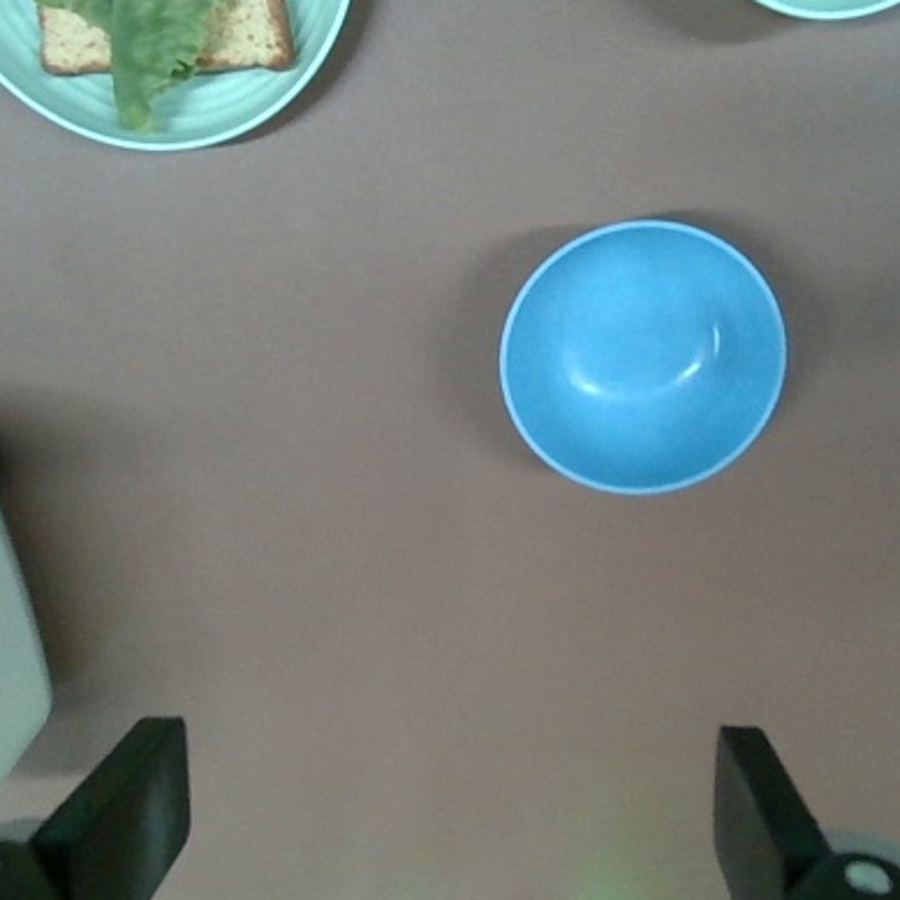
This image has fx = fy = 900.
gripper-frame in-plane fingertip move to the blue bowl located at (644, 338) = Right by 0.08 m, then up by 0.09 m.
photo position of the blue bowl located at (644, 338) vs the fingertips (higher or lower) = Higher.
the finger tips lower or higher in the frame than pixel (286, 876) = Higher.
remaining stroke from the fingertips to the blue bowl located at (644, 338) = 0.31 m.
